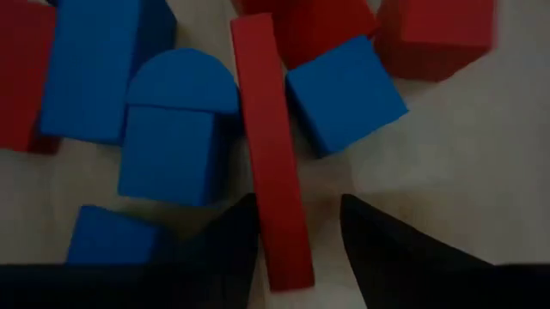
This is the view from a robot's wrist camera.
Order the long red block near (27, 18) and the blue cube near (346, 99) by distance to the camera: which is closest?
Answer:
the blue cube
